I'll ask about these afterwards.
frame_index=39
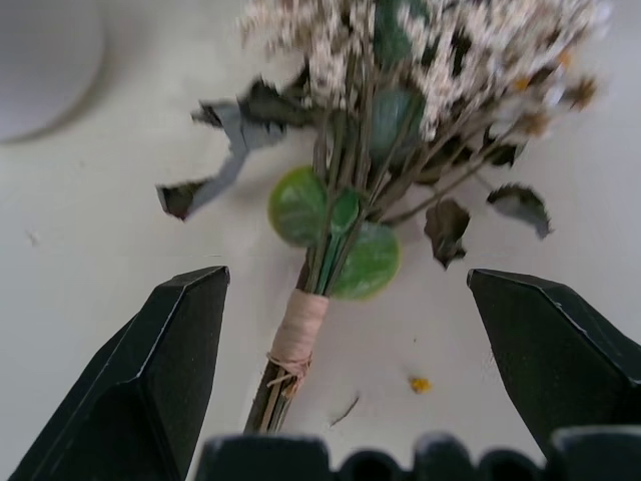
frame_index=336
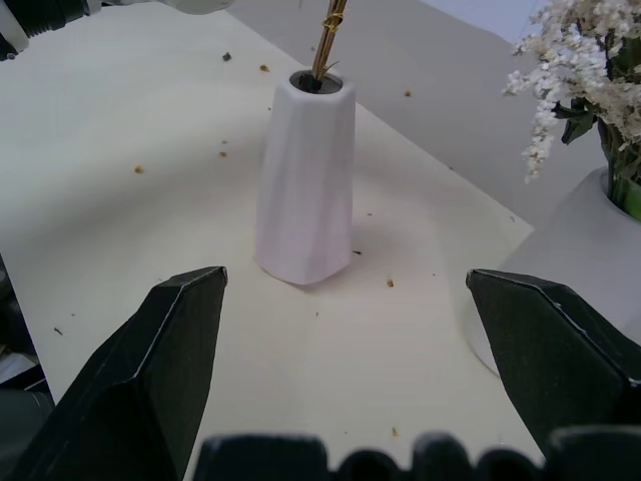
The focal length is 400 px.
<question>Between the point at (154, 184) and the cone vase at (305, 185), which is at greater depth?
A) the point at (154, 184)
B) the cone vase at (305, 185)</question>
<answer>A</answer>
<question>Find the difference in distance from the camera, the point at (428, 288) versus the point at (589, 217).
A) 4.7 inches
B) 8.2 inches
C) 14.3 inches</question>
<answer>A</answer>
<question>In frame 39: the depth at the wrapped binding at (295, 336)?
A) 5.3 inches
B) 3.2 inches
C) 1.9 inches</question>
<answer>A</answer>
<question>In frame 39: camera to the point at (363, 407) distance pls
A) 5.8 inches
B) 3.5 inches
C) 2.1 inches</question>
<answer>A</answer>
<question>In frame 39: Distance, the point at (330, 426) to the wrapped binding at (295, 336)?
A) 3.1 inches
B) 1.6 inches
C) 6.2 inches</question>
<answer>B</answer>
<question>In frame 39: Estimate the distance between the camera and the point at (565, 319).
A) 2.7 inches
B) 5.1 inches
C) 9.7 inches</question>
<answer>A</answer>
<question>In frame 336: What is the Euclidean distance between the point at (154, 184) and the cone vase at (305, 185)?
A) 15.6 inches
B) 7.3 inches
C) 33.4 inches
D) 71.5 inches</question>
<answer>B</answer>
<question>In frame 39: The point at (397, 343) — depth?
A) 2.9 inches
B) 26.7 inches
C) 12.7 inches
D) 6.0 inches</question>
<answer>D</answer>
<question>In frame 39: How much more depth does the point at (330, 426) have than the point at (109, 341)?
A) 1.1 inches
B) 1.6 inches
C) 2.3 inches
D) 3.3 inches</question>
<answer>D</answer>
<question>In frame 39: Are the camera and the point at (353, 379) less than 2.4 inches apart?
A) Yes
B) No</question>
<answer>B</answer>
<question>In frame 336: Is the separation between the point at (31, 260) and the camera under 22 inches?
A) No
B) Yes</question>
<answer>B</answer>
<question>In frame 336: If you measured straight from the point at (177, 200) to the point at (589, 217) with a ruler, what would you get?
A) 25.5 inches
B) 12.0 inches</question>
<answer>B</answer>
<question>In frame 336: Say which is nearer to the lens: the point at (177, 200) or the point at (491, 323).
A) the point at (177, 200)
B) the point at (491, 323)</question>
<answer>B</answer>
